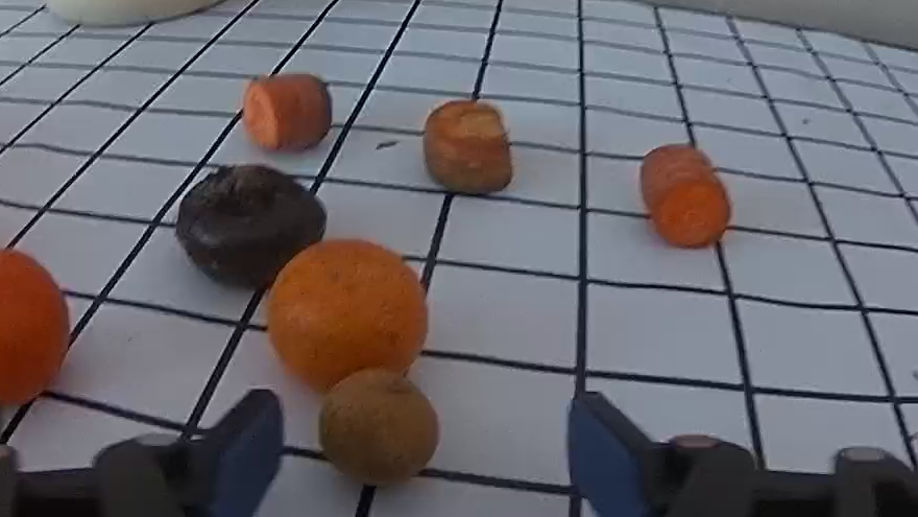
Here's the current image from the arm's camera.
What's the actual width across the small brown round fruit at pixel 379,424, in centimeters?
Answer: 2.7 cm
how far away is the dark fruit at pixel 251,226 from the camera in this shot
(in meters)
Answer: 0.219 m
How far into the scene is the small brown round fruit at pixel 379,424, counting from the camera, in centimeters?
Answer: 16.2 cm
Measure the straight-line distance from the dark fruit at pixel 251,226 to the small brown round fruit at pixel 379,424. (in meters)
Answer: 0.081 m
